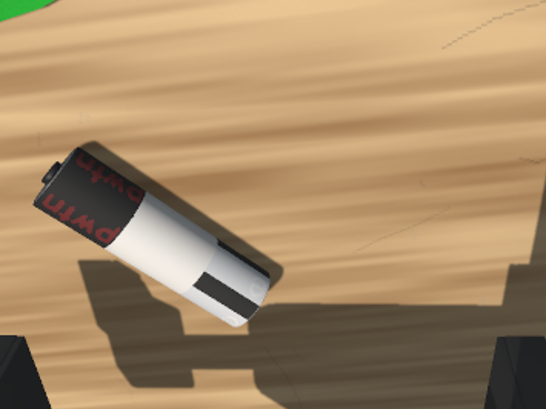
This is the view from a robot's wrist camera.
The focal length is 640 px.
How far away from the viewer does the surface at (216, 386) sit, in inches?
7.1
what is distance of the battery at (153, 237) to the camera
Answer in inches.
5.2
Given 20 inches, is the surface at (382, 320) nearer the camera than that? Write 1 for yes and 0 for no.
1
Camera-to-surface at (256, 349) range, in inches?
6.7
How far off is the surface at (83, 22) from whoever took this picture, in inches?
4.7
